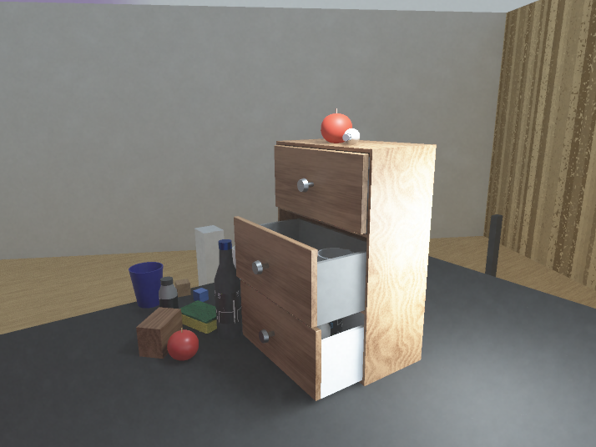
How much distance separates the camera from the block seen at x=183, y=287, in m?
1.216 meters
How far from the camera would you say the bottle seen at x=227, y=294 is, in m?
0.954 meters
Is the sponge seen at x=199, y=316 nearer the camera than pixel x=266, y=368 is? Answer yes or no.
no
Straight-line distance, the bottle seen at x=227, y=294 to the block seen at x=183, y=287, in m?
0.314 meters
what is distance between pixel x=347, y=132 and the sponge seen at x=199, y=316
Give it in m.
0.566 meters
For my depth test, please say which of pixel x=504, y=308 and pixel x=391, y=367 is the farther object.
pixel x=504, y=308
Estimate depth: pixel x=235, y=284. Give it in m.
0.959 meters
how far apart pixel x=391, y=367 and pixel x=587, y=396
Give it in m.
0.352 meters
